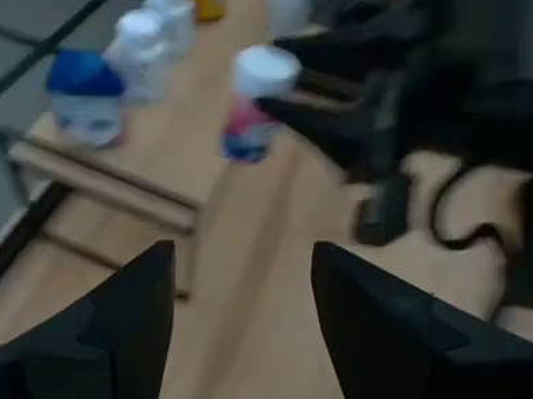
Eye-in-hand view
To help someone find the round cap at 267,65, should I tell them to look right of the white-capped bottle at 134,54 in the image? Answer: yes
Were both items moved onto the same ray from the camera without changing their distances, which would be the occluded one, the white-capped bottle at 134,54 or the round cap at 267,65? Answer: the white-capped bottle
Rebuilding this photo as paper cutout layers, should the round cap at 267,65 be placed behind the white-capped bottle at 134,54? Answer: no
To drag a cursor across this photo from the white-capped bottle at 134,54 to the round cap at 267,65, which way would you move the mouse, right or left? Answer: right
